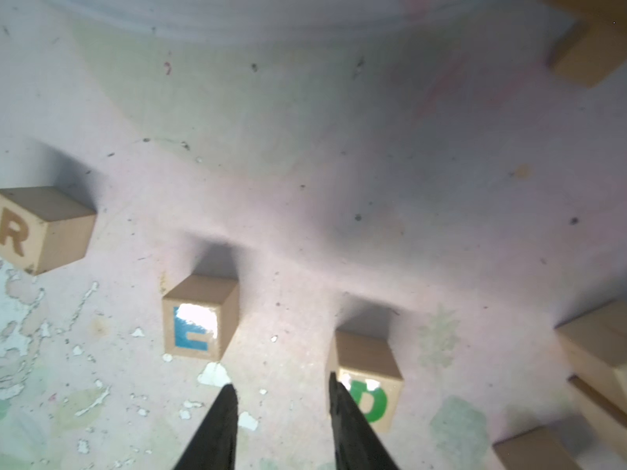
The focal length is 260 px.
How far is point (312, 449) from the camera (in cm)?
16.5
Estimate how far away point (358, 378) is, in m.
0.12
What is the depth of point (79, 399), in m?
0.18
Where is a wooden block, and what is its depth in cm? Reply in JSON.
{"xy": [39, 224], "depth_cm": 12.3}
